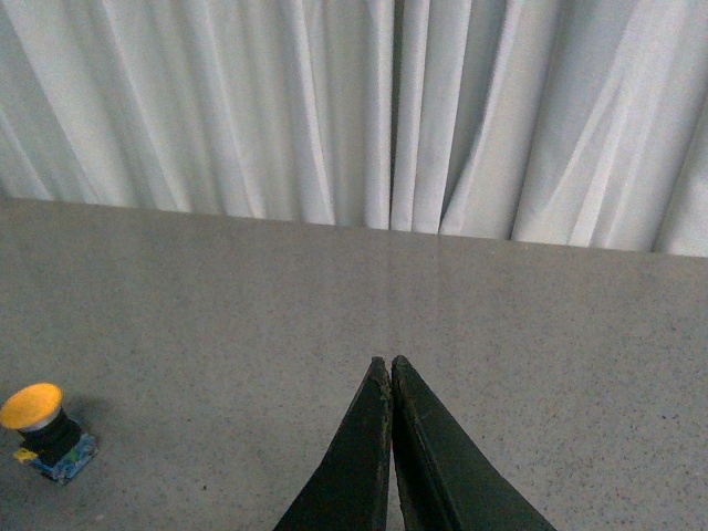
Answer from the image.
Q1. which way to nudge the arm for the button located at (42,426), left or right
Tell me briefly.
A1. To bring the tool in line with the button located at (42,426), nudge it left.

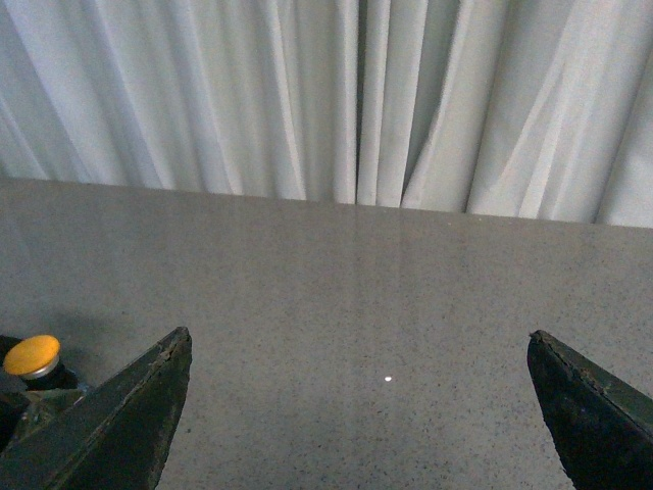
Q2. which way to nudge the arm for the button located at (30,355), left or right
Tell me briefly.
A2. To bring the tool in line with the button located at (30,355), nudge it left.

